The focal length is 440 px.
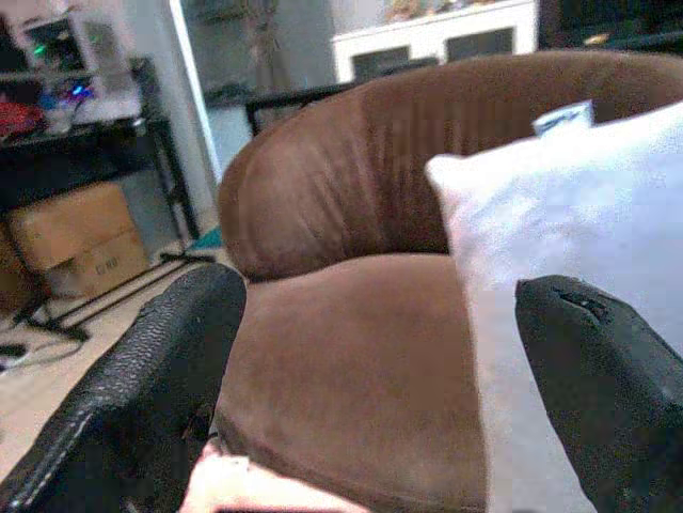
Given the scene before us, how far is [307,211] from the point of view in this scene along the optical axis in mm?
865

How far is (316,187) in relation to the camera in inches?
34.31

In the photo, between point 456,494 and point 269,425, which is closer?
point 456,494

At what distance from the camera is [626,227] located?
23.8 cm

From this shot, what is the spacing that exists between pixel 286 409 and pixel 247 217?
1.361ft

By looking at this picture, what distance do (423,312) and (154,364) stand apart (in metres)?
0.57

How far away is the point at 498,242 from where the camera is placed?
282 mm

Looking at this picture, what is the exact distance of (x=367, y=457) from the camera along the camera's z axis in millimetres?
443

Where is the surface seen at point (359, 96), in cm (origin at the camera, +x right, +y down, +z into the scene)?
(2.6, -33.7, 92.0)

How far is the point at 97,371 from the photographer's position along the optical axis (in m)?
0.06

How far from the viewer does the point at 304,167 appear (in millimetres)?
865

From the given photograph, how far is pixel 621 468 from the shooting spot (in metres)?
0.07

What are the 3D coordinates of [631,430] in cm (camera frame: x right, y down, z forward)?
(4.2, 2.6, 6.4)

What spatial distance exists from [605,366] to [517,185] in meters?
0.23

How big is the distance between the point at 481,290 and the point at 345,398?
0.867ft

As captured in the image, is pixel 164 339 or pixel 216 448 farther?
pixel 216 448

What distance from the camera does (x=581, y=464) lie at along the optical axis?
78 mm

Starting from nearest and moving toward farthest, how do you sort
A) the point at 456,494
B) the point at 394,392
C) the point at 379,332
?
the point at 456,494
the point at 394,392
the point at 379,332

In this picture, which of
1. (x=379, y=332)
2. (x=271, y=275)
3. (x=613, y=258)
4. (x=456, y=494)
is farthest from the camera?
(x=271, y=275)

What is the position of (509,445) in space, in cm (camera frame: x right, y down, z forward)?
(11.1, 12.9, 29.5)

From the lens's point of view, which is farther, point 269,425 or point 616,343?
point 269,425

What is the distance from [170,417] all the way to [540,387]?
7.3cm

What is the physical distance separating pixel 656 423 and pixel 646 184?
0.737 feet
